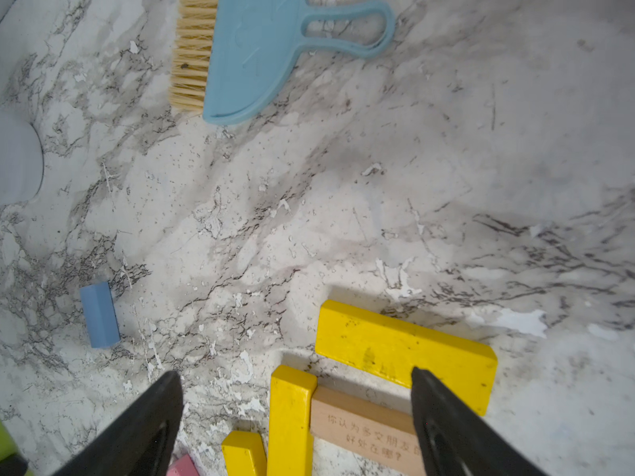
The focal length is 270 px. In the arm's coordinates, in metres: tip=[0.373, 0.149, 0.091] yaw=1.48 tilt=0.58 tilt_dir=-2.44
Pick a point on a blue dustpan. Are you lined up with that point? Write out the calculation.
Blue dustpan: pixel (262, 40)
Where the gripper would land: (341, 319)
Offset right in the picture ≈ -0.056 m
Offset up in the picture ≈ 0.166 m
Picture right, in the arm's axes = (cos(yaw), sin(yaw)) = (cos(1.48), sin(1.48)) = (0.091, 0.996)
Picture up, in the arm's axes = (-sin(yaw), cos(yaw)) = (-0.996, 0.091)
Move = offset right × picture right + offset up × picture up = -0.056 × (0.091, 0.996) + 0.166 × (-0.996, 0.091) = (-0.170, -0.041) m
Goal = tip + move = (0.373, 0.149) + (-0.170, -0.041) = (0.203, 0.108) m
Length of the move = √((-0.170)² + (-0.041)²) = 0.175 m
Lined up (within 0.02 m)? 0.175 ≥ 0.02, so no
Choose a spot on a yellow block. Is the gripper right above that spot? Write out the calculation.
Yellow block: pixel (378, 344)
Where the gripper would land: (341, 319)
Offset right in the picture ≈ 0.021 m
Offset up in the picture ≈ -0.010 m
Picture right, in the arm's axes = (cos(yaw), sin(yaw)) = (cos(1.48), sin(1.48)) = (0.091, 0.996)
Picture up, in the arm's axes = (-sin(yaw), cos(yaw)) = (-0.996, 0.091)
Move = offset right × picture right + offset up × picture up = 0.021 × (0.091, 0.996) + (-0.010) × (-0.996, 0.091) = (0.012, 0.020) m
Goal = tip + move = (0.373, 0.149) + (0.012, 0.020) = (0.385, 0.169) m
Length of the move = √(0.012² + 0.020²) = 0.023 m
Lined up (within 0.02 m)? 0.023 ≥ 0.02, so no
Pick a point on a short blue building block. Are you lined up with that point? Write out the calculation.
Short blue building block: pixel (95, 294)
Where the gripper would land: (341, 319)
Offset right in the picture ≈ -0.250 m
Offset up in the picture ≈ -0.016 m (measured in the arm's xy plane; from this camera angle, the point appears above the landing spot)
Picture right, in the arm's axes = (cos(yaw), sin(yaw)) = (cos(1.48), sin(1.48)) = (0.091, 0.996)
Picture up, in the arm's axes = (-sin(yaw), cos(yaw)) = (-0.996, 0.091)
Move = offset right × picture right + offset up × picture up = -0.250 × (0.091, 0.996) + (-0.016) × (-0.996, 0.091) = (-0.007, -0.250) m
Goal = tip + move = (0.373, 0.149) + (-0.007, -0.250) = (0.366, -0.101) m
Length of the move = √((-0.007)² + (-0.250)²) = 0.250 m
Lined up (within 0.02 m)? 0.250 ≥ 0.02, so no
